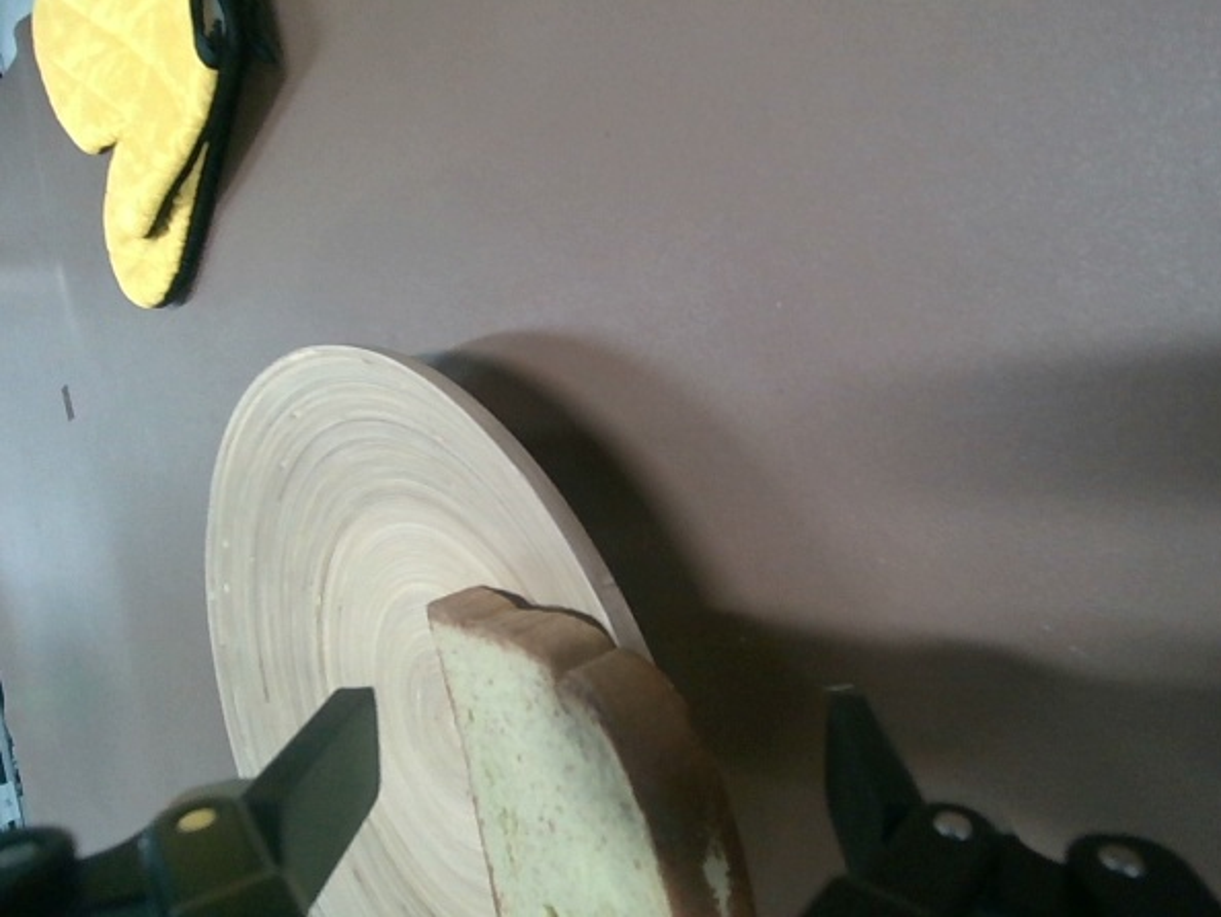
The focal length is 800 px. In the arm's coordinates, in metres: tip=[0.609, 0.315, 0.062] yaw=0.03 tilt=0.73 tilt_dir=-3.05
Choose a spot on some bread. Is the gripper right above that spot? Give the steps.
Bread: at (597, 784)
Where the gripper would land: (614, 714)
Gap right in the picture ≈ -0.007 m
Gap up in the picture ≈ -0.019 m
Picture right, in the arm's axes = (cos(yaw), sin(yaw)) = (cos(0.03), sin(0.03)) = (1.000, 0.030)
Picture up, in the arm's axes = (-sin(yaw), cos(yaw)) = (-0.030, 1.000)
Move = gap right × picture right + gap up × picture up = -0.007 × (1.000, 0.030) + (-0.019) × (-0.030, 1.000) = (-0.006, -0.019) m
Target = tip + move = (0.609, 0.315) + (-0.006, -0.019) = (0.603, 0.296) m
Distance to move = √((-0.006)² + (-0.019)²) = 0.01992 m
Lined up (within 0.02 m)? 0.01992 < 0.02, so yes
